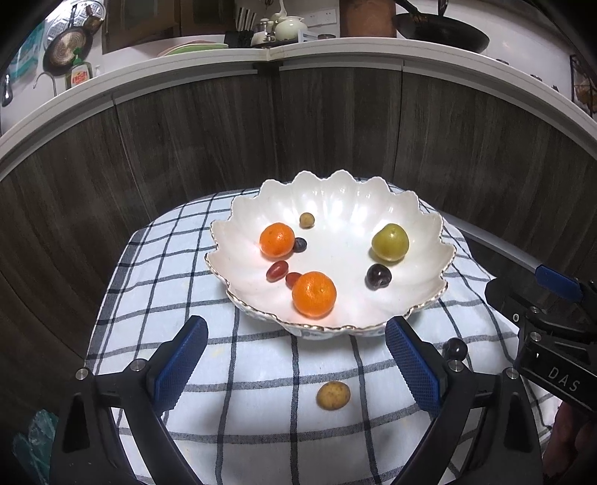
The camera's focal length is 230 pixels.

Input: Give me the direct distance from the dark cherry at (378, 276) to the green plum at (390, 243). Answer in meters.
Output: distance from the dark cherry at (378, 276) to the green plum at (390, 243) is roughly 0.046 m
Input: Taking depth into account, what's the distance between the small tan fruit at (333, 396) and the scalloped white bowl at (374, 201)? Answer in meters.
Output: The actual distance between the small tan fruit at (333, 396) and the scalloped white bowl at (374, 201) is close to 0.277 m.
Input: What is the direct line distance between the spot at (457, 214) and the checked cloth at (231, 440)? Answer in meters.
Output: Measured in 3D, the distance from the spot at (457, 214) to the checked cloth at (231, 440) is 0.582 m.
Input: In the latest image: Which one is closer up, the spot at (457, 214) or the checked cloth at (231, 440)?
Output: Of the spot at (457, 214) and the checked cloth at (231, 440), the one in front from the camera's view is the checked cloth at (231, 440).
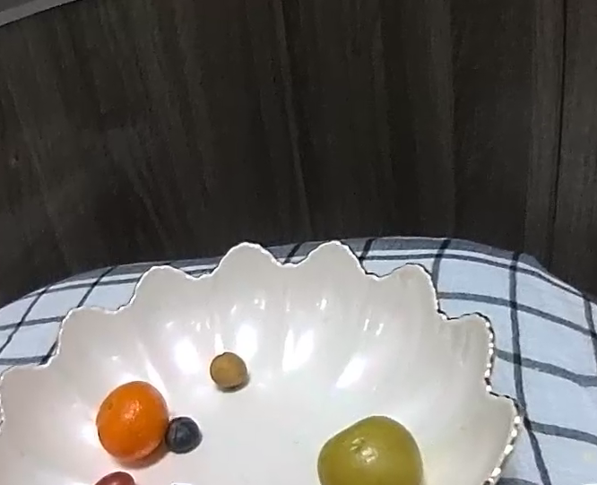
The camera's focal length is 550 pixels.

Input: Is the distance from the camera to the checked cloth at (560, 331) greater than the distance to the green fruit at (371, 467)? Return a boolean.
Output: True
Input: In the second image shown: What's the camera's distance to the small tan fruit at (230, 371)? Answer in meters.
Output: The small tan fruit at (230, 371) sits 0.332 m from the camera.
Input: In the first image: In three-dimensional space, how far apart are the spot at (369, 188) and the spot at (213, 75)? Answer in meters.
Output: As the crow flies, the spot at (369, 188) to the spot at (213, 75) is 0.458 m.
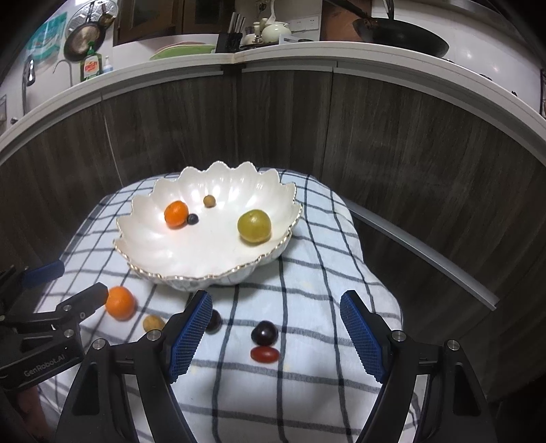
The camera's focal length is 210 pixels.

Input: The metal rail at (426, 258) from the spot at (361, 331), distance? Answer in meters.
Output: In the real scene, the metal rail at (426, 258) and the spot at (361, 331) are separated by 0.439 m, point to point.
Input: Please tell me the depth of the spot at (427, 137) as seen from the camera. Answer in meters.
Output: The distance between the lens and the spot at (427, 137) is 0.289 m.
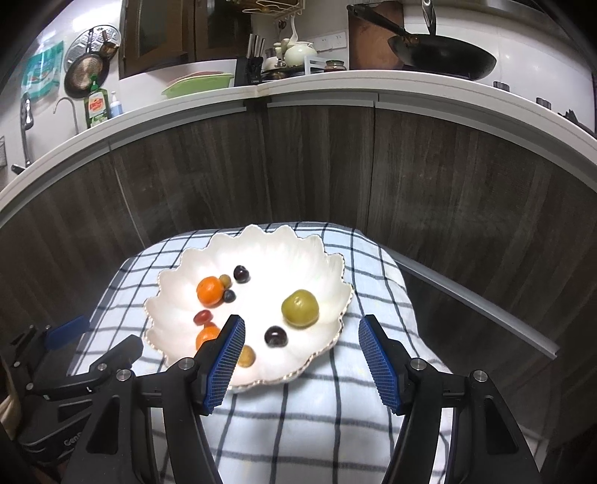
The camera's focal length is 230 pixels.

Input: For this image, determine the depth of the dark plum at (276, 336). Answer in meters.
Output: In camera coordinates, the dark plum at (276, 336) has a depth of 0.266 m.
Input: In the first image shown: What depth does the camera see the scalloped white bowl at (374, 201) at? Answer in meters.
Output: Along the camera's viewing axis, the scalloped white bowl at (374, 201) is 0.333 m out.
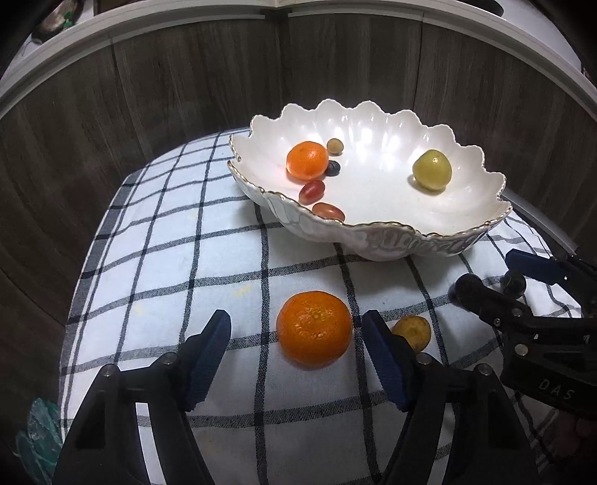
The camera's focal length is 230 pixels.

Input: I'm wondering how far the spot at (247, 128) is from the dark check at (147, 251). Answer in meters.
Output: The distance from the dark check at (147, 251) to the spot at (247, 128) is 0.302 m.
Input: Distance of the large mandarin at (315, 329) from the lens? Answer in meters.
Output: The picture puts the large mandarin at (315, 329) at a depth of 0.113 m.
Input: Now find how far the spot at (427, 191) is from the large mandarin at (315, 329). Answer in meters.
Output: The Euclidean distance from the large mandarin at (315, 329) to the spot at (427, 191) measures 0.214 m.
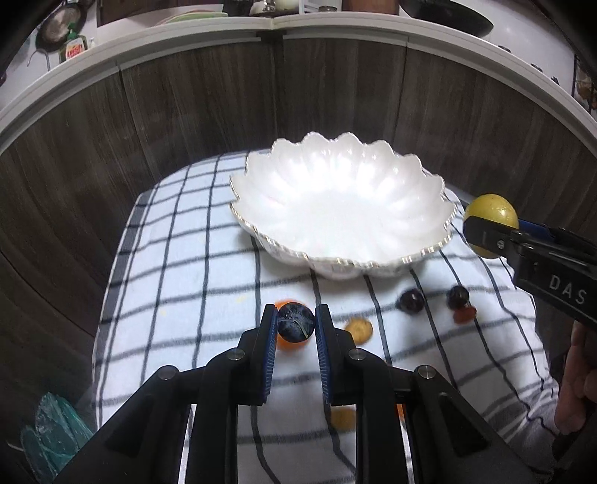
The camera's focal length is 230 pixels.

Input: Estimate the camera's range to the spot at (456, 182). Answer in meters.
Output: The depth of the spot at (456, 182) is 0.445 m.
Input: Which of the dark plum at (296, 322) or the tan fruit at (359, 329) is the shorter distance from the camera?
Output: In the depth comparison of the dark plum at (296, 322) and the tan fruit at (359, 329), the closer one is the dark plum.
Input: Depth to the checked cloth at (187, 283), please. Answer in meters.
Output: The checked cloth at (187, 283) lies at roughly 0.245 m from the camera.
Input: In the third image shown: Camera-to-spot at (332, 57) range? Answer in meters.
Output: The spot at (332, 57) appears at a camera distance of 0.320 m.
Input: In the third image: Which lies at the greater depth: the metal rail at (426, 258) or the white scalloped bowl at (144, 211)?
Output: For the metal rail at (426, 258) versus the white scalloped bowl at (144, 211), the deeper object is the metal rail.
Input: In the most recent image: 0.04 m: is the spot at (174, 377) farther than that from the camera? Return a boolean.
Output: True
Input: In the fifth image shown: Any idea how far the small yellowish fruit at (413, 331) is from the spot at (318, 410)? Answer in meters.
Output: The direct distance between the small yellowish fruit at (413, 331) and the spot at (318, 410) works out to 0.073 m.
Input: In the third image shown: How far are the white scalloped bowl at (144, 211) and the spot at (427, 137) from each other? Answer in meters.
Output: The direct distance between the white scalloped bowl at (144, 211) and the spot at (427, 137) works out to 0.532 m.
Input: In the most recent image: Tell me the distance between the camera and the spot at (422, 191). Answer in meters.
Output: The depth at the spot at (422, 191) is 0.287 m.
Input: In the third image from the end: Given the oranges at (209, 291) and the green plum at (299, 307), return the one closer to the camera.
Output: The oranges at (209, 291) and the green plum at (299, 307) differ in depth, and the closer of them is the green plum.
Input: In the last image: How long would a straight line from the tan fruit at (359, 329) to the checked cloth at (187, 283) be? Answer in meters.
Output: The distance from the tan fruit at (359, 329) to the checked cloth at (187, 283) is 0.193 m.
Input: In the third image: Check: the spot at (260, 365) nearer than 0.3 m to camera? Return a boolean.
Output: True
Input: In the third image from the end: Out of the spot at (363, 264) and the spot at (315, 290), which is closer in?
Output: Of the spot at (363, 264) and the spot at (315, 290), the lower depth value goes to the spot at (315, 290).
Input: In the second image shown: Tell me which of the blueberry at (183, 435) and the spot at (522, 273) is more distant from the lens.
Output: Seen from the camera, of the blueberry at (183, 435) and the spot at (522, 273) the further one is the spot at (522, 273).
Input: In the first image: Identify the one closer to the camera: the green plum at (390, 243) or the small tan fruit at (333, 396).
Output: In the comparison between the green plum at (390, 243) and the small tan fruit at (333, 396), the closer to the camera is the small tan fruit.
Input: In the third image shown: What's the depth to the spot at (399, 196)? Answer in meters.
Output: The depth at the spot at (399, 196) is 0.396 m.
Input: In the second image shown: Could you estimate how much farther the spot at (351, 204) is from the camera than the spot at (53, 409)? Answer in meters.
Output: The front-to-back separation from the spot at (53, 409) back to the spot at (351, 204) is 0.382 m.
